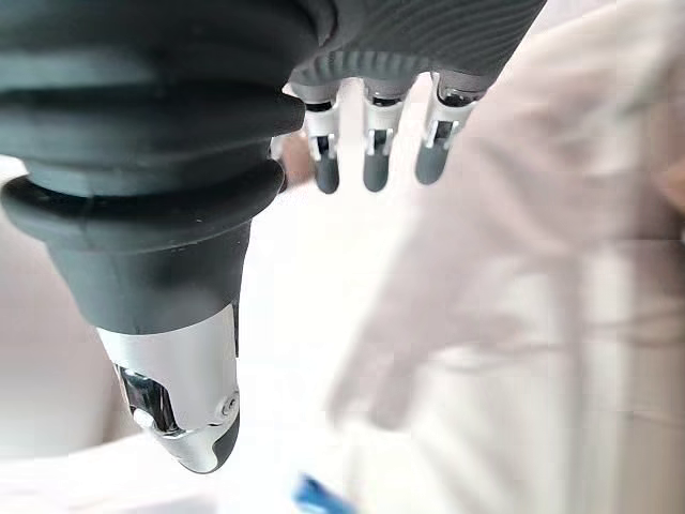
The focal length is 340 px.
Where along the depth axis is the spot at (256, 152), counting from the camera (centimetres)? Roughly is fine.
7 centimetres

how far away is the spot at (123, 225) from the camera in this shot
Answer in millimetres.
53 millimetres

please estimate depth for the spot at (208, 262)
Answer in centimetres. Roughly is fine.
7 centimetres

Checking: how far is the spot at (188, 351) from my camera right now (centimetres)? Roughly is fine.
7 centimetres

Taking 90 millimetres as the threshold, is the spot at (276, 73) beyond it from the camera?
no

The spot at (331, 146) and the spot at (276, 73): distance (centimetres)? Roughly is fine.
14 centimetres

